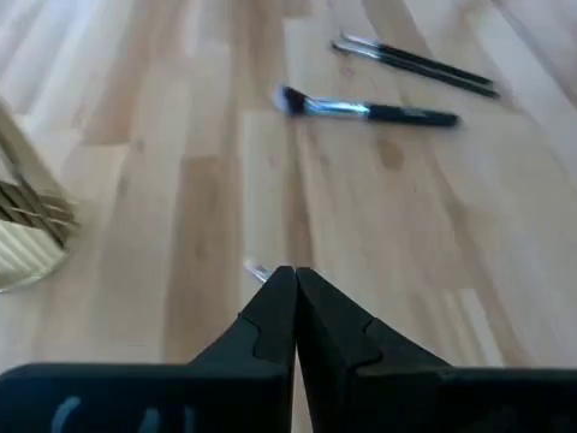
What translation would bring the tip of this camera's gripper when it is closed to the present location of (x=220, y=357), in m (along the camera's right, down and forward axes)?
(-0.014, 0.001, -0.052)

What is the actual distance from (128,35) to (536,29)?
39.9 centimetres

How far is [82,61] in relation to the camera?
359mm

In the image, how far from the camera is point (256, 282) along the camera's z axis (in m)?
0.224

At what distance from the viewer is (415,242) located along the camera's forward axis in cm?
24.1

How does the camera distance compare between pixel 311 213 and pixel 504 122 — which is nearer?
pixel 311 213

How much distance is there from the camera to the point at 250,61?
0.356 m

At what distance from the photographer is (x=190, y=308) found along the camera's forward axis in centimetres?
21.3

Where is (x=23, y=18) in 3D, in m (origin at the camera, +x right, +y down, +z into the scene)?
(-0.292, -0.218, 0.410)

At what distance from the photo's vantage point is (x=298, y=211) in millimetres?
255

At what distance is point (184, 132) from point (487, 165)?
0.222 meters

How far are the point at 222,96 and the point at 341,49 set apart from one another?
12.5 centimetres

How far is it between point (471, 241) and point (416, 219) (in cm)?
3.4

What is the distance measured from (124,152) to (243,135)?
0.297ft

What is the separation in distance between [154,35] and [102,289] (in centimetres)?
28.1

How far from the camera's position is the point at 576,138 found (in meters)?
0.295

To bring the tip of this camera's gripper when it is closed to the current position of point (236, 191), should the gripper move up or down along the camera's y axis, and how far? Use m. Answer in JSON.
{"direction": "up", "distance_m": 0.037}

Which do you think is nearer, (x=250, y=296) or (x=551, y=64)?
(x=250, y=296)

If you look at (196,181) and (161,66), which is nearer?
(196,181)

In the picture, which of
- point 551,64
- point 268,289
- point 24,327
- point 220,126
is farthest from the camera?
point 551,64

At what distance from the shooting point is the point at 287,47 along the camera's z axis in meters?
0.370

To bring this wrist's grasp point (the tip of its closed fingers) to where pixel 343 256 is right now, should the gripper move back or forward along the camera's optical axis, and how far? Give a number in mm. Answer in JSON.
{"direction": "forward", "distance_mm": 125}

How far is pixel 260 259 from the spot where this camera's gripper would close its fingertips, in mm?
125

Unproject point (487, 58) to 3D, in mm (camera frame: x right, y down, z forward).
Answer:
(177, -141, 358)

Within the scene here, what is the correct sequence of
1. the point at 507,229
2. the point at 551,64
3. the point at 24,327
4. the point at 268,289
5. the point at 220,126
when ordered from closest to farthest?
the point at 268,289, the point at 24,327, the point at 507,229, the point at 220,126, the point at 551,64

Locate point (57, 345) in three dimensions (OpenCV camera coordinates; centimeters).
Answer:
(-12.4, 6.9, 19.9)

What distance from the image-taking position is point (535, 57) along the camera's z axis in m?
0.358
